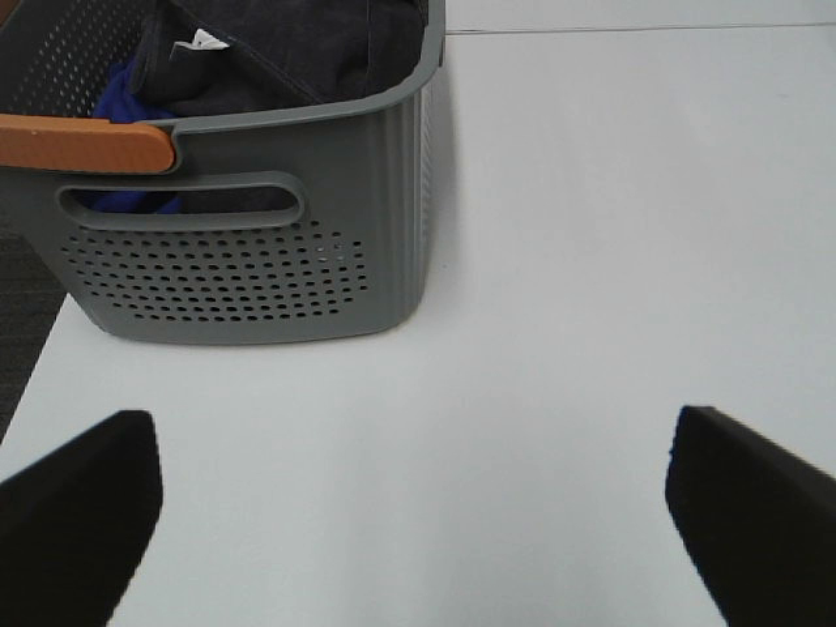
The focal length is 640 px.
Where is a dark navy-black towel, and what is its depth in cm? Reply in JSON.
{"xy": [288, 59], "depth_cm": 44.0}
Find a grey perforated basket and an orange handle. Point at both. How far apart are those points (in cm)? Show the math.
Grey perforated basket: at (248, 248), depth ≈ 35.5 cm
Orange handle: at (86, 141), depth ≈ 28.7 cm
Offset in the image plane ≈ 6.9 cm
Depth offset = 35.5 − 28.7 = 6.8 cm
Total distance = √(offset in the image plane² + depth offset²) = √(6.9² + 6.8²) = 9.7 cm
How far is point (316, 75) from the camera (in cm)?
44.3
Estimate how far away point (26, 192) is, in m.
0.33
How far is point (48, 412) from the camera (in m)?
0.41
